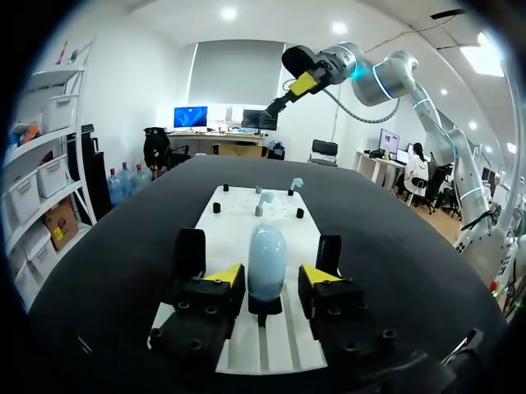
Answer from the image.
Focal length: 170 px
the light-blue earbud case at pixel column 267, row 261 breadth: 21 millimeters.
depth of the light-blue earbud case at pixel column 267, row 261: 89 millimeters.
